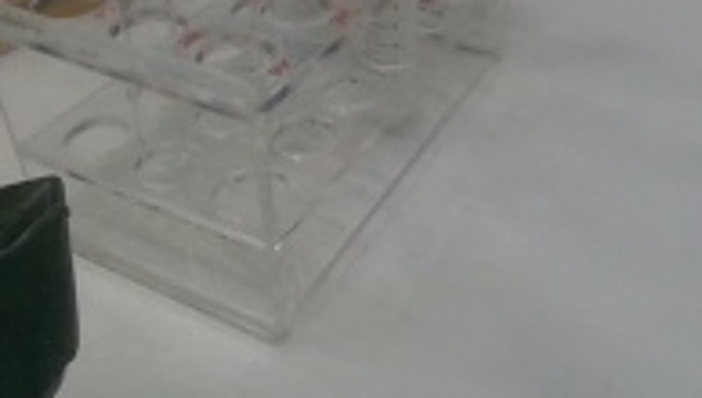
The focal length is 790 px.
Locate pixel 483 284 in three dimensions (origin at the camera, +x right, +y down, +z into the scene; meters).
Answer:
(0.035, 0.023, 0.211)

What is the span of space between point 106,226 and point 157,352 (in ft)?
0.117

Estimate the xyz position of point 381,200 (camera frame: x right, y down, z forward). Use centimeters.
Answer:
(0.9, 0.0, 23.7)

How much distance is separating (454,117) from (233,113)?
0.129 metres

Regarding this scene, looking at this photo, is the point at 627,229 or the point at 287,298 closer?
the point at 287,298

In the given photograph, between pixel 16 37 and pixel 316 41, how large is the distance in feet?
0.223

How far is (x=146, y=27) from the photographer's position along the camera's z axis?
0.181 meters

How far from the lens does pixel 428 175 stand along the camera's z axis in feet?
0.806

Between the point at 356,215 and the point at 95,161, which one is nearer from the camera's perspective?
the point at 95,161

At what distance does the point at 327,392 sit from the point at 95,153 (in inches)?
3.20

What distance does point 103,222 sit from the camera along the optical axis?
205mm

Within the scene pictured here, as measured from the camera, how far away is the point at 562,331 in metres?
0.199

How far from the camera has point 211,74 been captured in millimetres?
155

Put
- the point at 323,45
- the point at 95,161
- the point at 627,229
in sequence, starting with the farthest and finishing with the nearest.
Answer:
the point at 627,229 > the point at 95,161 > the point at 323,45

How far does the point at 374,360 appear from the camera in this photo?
194 mm

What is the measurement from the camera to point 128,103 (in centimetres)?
18.5

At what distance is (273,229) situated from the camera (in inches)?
6.76

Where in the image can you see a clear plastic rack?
[244,92]
